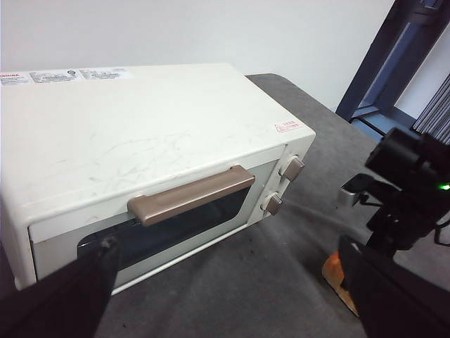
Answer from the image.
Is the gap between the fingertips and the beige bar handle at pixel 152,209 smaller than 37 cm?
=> Yes
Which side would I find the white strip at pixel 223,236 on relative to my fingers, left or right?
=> Left
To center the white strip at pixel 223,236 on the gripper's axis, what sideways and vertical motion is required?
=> 0.4 in left, 7.7 in down
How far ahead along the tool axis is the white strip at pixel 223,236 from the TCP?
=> 12.4 in
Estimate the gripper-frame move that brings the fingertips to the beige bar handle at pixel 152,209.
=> 2.7 in left, 2.2 in down, 5.5 in forward
